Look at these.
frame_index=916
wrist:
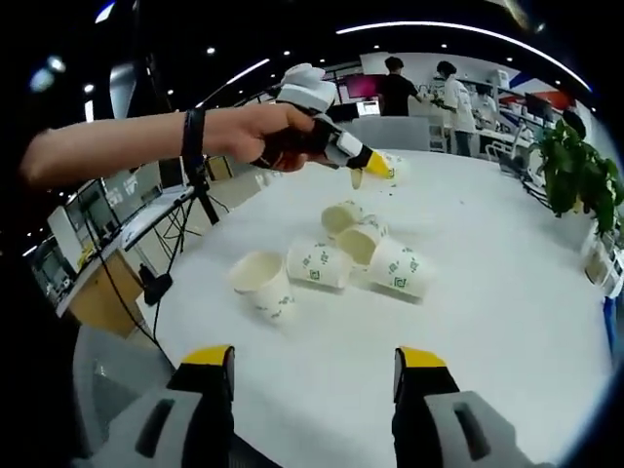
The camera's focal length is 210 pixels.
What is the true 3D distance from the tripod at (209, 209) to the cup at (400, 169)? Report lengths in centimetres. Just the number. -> 65.1
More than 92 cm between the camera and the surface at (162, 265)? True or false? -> true
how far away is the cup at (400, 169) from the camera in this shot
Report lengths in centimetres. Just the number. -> 28.0
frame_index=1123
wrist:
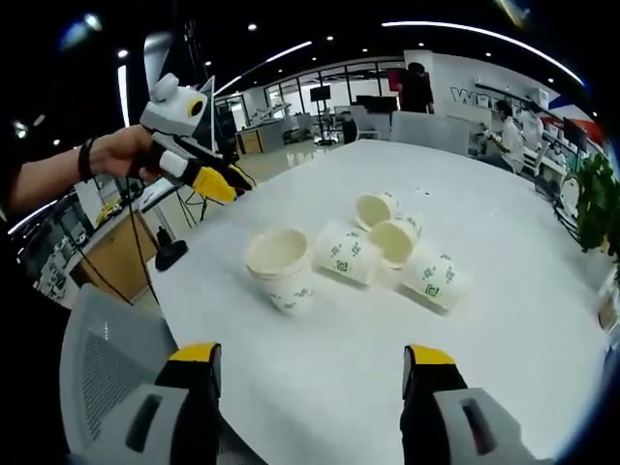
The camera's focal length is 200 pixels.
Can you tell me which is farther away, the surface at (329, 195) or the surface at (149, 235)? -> surface at (149, 235)
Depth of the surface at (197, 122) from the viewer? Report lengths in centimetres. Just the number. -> 21.5
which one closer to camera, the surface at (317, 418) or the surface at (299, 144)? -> surface at (317, 418)
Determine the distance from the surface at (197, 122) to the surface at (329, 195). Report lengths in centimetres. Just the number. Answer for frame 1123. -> 35.9
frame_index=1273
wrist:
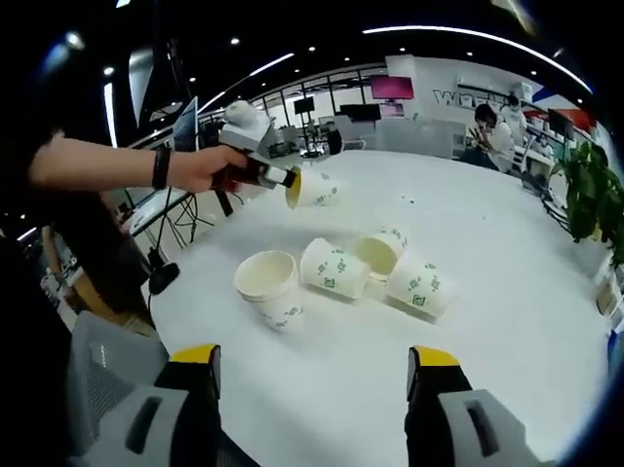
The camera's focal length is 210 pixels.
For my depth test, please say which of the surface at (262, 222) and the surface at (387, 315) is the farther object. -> surface at (262, 222)
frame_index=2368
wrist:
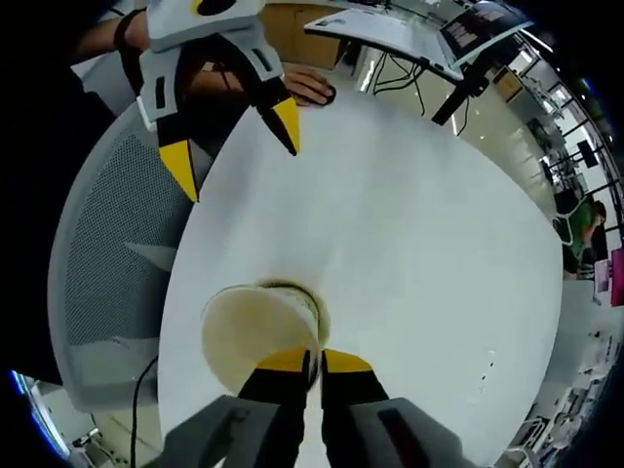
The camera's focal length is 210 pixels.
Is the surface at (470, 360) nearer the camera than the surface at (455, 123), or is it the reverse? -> surface at (470, 360)
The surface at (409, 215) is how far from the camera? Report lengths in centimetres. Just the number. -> 28.2
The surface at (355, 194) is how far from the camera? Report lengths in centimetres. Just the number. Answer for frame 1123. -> 48.7
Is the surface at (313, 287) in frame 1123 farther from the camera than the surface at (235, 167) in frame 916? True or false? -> false
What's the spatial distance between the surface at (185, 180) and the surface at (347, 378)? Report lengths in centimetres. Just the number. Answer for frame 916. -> 57.4
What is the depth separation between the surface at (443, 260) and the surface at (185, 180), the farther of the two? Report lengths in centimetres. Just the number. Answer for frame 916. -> 16.8
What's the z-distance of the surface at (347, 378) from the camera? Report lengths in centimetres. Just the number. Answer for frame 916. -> 19.4
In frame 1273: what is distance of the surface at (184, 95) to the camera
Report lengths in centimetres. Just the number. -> 286.7
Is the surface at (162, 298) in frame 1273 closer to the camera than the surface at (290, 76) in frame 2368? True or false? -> false
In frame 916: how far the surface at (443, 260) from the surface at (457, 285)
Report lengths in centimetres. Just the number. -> 5.6
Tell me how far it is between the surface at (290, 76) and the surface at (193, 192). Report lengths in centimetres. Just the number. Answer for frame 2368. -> 28.7
